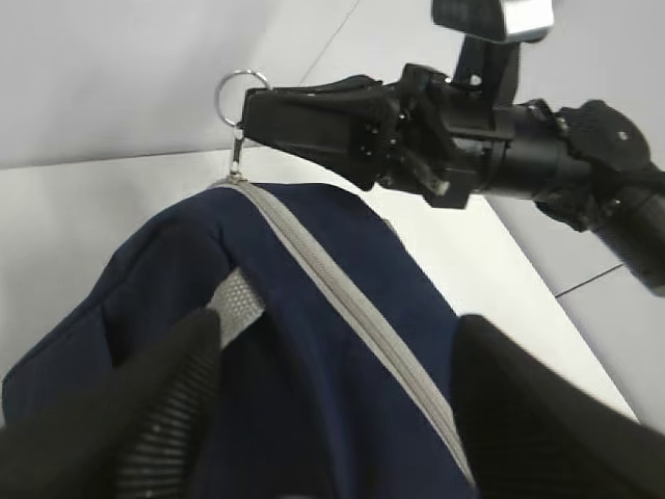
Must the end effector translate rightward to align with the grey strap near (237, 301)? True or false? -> false
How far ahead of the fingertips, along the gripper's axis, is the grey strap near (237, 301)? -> about 5.8cm
